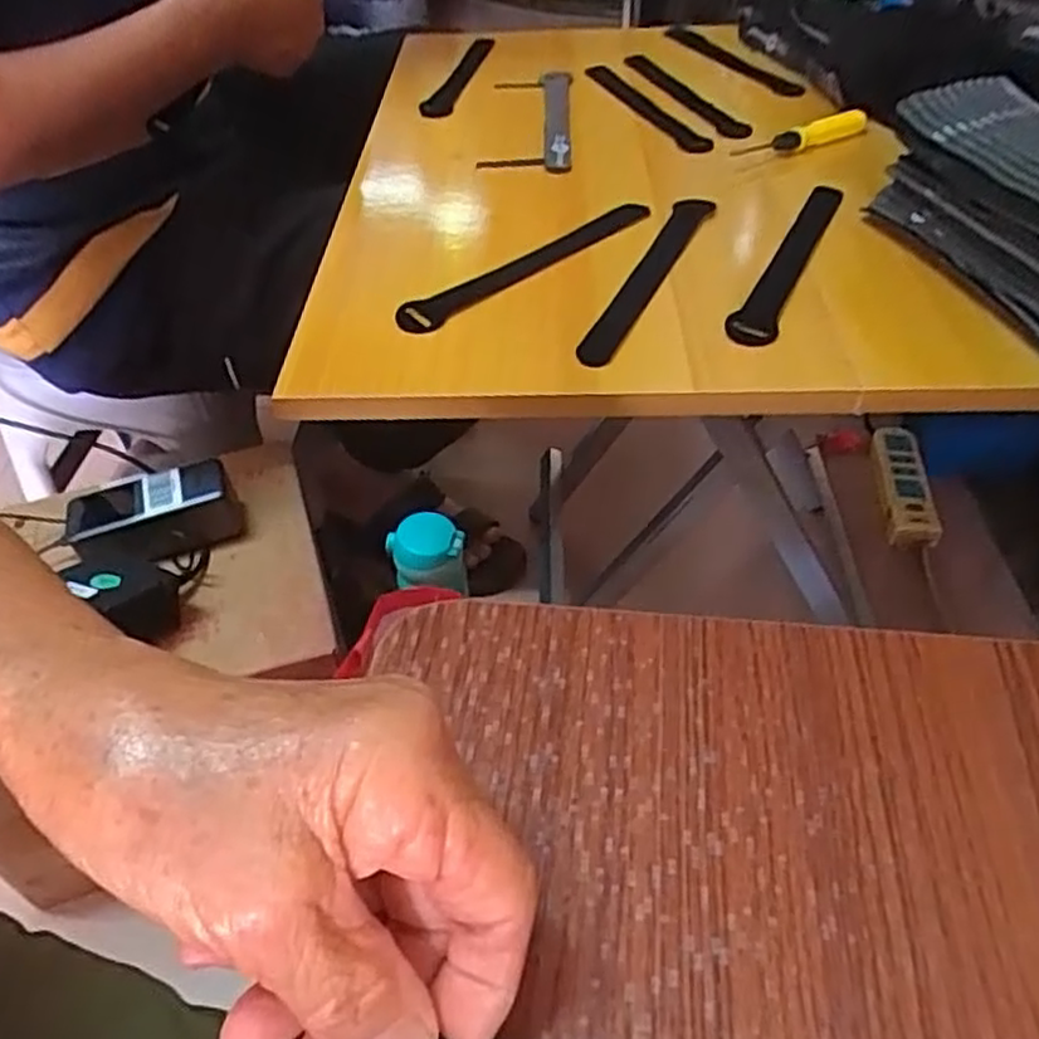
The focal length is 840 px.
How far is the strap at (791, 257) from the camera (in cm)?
51.1
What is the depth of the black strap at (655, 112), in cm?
70.8
